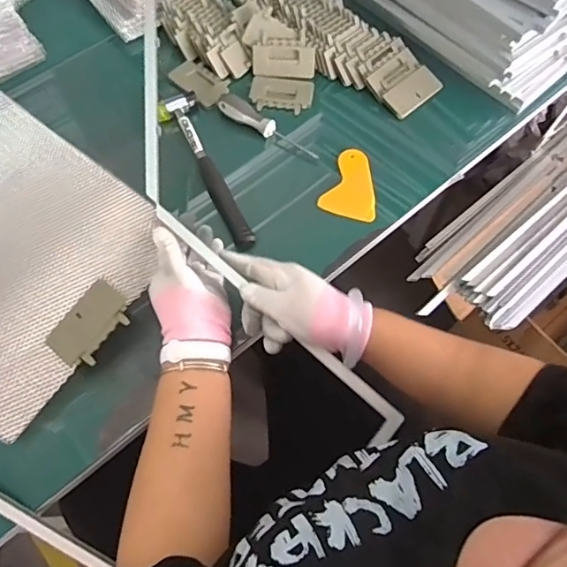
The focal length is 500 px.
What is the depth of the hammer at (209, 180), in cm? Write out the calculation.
Edge pixels: (174, 96), (241, 251)
Actual size parallel to the image plane ≈ 21.7 cm
Size in pixels = sqrt((241 - 174)^2 + (251 - 96)^2) = 169 px
Distance = focal length * actual size / size in pixels = 500 * 21.7 / 169 = 64.2 cm
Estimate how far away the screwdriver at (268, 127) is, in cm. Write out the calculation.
Edge pixels: (219, 99), (319, 157)
Actual size parallel to the image plane ≈ 15.3 cm
Size in pixels = sqrt((319 - 219)^2 + (157 - 99)^2) = 116 px
Distance = focal length * actual size / size in pixels = 500 * 15.3 / 116 = 65.9 cm
